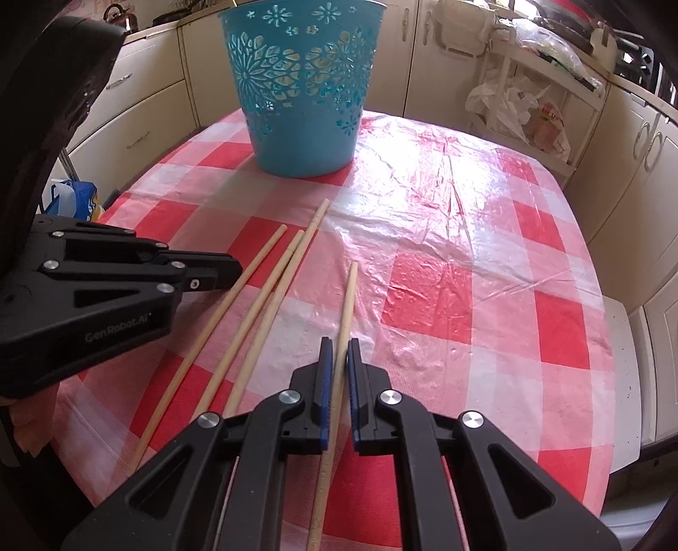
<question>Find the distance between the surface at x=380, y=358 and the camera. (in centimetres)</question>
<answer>12.9 cm</answer>
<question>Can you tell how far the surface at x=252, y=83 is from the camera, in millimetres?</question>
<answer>140 mm</answer>
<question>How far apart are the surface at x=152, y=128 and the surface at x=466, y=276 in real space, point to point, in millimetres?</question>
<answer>1437 mm</answer>
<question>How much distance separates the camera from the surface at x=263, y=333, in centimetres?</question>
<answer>13.3 cm</answer>
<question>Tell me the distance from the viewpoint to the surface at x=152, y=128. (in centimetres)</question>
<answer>85.1 cm</answer>
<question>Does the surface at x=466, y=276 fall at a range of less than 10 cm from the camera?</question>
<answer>no</answer>
